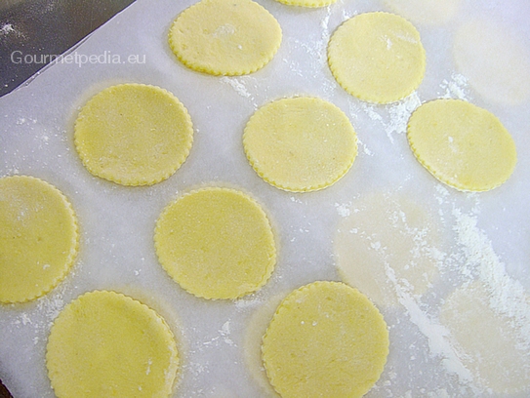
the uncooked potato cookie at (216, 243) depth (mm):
462
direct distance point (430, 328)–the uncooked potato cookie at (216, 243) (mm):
138
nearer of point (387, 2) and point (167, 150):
point (167, 150)
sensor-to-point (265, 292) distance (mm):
460
